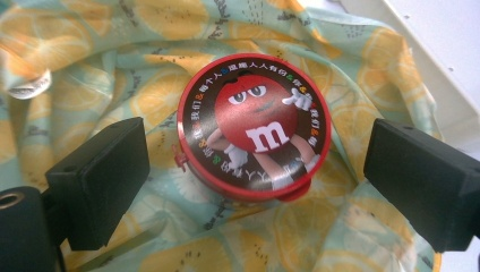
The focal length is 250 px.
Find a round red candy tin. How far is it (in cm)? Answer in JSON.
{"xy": [254, 117], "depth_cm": 10.2}
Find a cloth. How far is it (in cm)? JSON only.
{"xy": [122, 50], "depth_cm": 16.4}
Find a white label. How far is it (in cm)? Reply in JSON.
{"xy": [27, 91], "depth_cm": 12.0}
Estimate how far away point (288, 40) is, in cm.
17.6
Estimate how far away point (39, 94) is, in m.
0.121
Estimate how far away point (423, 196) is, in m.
0.072
